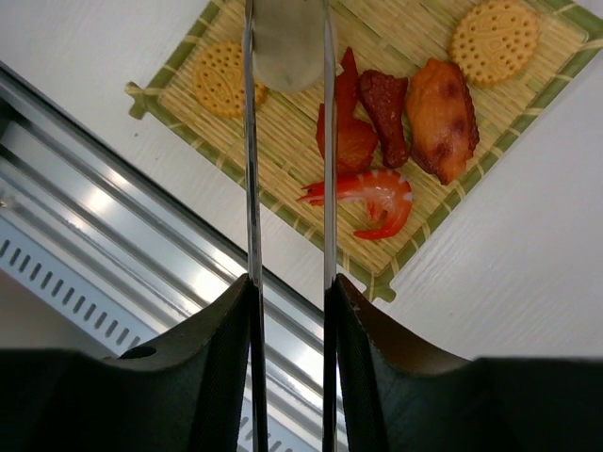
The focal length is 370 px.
Which has the larger distance to the camera, the surface at (371, 317) or the surface at (377, 180)?
the surface at (377, 180)
Report the depth value at the bamboo mat @ (405, 234). Round it.
25 cm
depth from camera for the metal rail @ (141, 254)
Round it.
29 cm
Give me the depth of the surface at (123, 194). Round it.
28 cm
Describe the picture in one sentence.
A gripper with two long thin fingers reaches over a green-edged woven mat holding food-like items, including round biscuits, a shrimp and browned pieces that look like chicken, on a white surface beside metal rails.
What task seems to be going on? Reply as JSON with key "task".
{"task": "picking up or placing food-like items on a woven mat with a gripper"}
